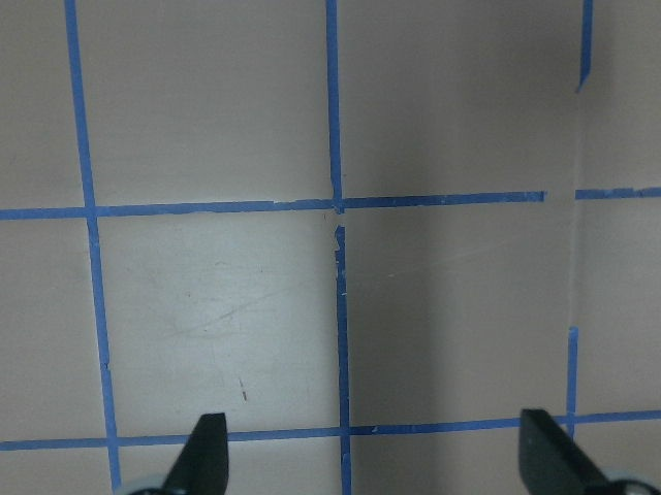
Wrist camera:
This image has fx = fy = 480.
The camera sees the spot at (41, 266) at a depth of 47 cm.
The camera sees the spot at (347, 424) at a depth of 50 cm.
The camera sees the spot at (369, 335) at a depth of 49 cm.
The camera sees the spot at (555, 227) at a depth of 48 cm.
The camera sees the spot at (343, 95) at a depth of 46 cm.
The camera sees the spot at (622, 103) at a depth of 46 cm.
